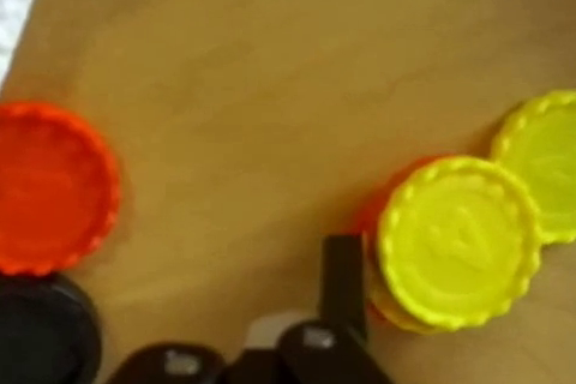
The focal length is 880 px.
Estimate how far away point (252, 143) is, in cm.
16.7
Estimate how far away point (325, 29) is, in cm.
16.2
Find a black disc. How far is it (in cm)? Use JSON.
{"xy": [10, 351], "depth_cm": 16.5}
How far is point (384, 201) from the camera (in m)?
0.167
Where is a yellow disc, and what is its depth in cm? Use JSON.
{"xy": [564, 144], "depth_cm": 17.6}
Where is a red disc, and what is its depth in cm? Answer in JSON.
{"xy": [31, 210], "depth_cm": 15.7}
